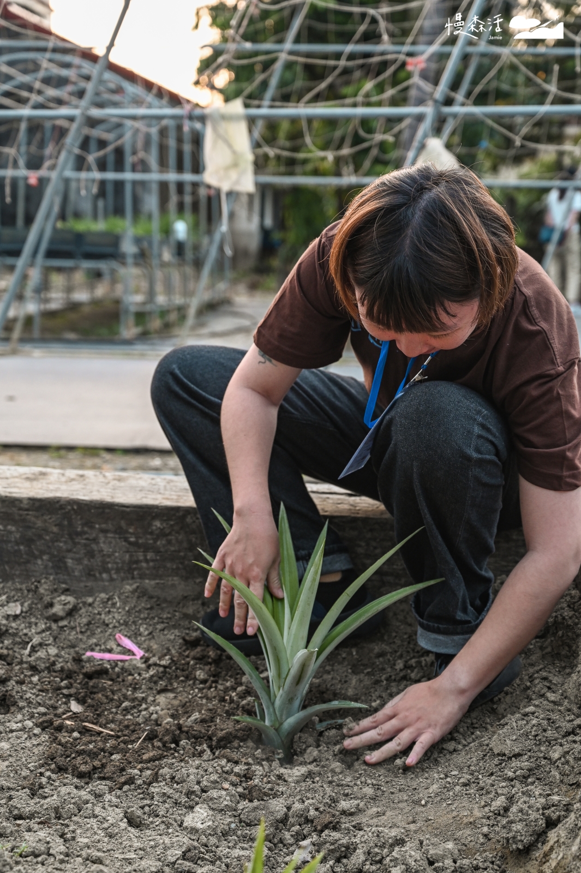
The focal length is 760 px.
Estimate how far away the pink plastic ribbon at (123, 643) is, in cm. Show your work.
Opposite edges: (85, 652), (143, 655)
Actual size: about 11.3 cm
Apparent size = sqrt((143 - 85)^2 + (655 - 652)^2) = 58 px
Depth = focal length * actual size / apparent size = 760 * 11.3 / 58 = 148.1 cm
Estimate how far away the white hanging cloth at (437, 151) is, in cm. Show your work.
Opposite edges: (414, 162), (459, 162)
Actual size: about 19.3 cm
Apparent size = 459 - 414 = 45 px
Depth = focal length * actual size / apparent size = 760 * 19.3 / 45 = 326.0 cm
